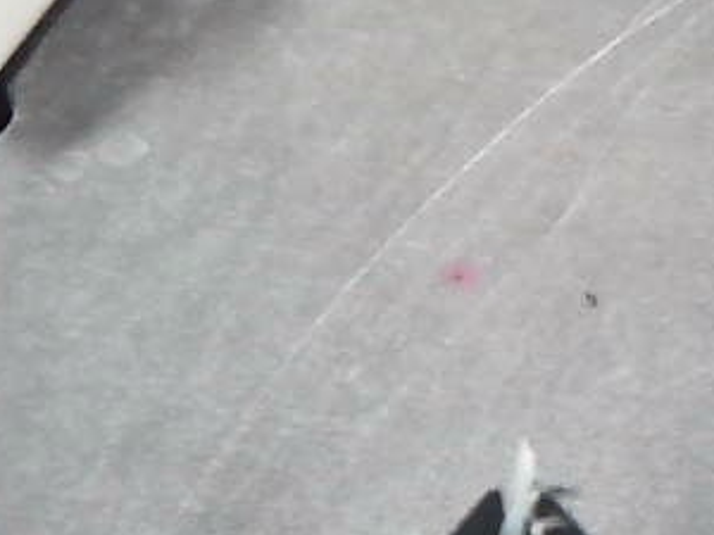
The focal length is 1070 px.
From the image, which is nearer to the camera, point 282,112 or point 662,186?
point 662,186

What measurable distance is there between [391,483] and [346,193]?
10.4 centimetres

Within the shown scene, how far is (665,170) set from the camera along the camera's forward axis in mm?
314

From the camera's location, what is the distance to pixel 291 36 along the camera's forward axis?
378 mm

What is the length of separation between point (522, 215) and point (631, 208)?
0.106ft

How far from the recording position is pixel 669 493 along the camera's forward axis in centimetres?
23.0

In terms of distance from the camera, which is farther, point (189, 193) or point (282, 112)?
point (282, 112)

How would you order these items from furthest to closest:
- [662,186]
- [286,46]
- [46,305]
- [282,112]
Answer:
[286,46], [282,112], [662,186], [46,305]

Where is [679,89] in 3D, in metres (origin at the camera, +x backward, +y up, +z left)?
(-0.345, 0.059, -0.106)

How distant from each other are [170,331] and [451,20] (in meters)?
0.17

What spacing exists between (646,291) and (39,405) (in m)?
0.15

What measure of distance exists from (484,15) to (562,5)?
29 mm

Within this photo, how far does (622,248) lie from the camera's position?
0.952 feet

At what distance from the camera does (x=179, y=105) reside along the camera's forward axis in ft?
1.15

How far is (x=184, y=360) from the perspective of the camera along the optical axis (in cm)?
26.9

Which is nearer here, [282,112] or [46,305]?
[46,305]

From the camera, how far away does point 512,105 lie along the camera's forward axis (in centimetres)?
34.2

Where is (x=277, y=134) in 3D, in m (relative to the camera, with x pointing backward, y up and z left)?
(-0.337, 0.041, 0.024)

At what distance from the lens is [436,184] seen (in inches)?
12.41

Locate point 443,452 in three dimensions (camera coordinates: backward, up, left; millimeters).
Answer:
(-243, -42, -20)

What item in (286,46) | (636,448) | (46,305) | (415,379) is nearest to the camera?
(636,448)

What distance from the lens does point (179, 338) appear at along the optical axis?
0.28 meters

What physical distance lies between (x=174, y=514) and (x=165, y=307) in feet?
0.21
